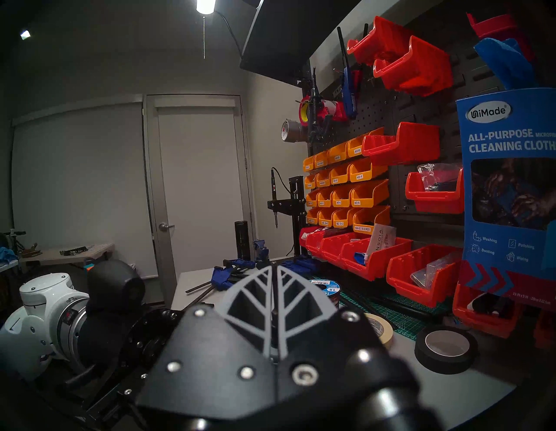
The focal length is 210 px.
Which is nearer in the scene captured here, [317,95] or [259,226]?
[317,95]

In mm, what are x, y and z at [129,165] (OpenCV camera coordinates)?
(-1551, -519, 2108)

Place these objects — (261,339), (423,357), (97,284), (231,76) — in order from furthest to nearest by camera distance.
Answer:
(231,76), (423,357), (97,284), (261,339)

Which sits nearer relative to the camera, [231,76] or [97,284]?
[97,284]

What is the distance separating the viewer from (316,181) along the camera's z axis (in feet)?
2.736

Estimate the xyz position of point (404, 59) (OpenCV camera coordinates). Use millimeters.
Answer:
(236, -280, 326)

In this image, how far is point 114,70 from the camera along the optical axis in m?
1.927

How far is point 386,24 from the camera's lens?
376 millimetres

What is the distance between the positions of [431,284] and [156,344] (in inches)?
16.18

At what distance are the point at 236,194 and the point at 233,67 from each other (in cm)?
153.8

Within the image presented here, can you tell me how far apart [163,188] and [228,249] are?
989mm

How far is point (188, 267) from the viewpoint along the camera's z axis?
233.6 cm

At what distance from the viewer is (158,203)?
2191 mm

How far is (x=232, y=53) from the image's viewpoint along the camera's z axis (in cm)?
236.3

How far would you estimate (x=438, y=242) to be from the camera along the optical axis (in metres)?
0.475

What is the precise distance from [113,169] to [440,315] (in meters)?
2.743

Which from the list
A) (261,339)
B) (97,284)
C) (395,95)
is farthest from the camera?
(395,95)

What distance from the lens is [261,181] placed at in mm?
2116

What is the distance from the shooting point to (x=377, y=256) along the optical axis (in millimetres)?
460

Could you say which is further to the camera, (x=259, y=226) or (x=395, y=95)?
(x=259, y=226)

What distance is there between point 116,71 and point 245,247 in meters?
2.577

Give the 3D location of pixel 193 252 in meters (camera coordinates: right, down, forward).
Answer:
(-0.917, 0.437, 2.348)

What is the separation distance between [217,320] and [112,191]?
8.654ft
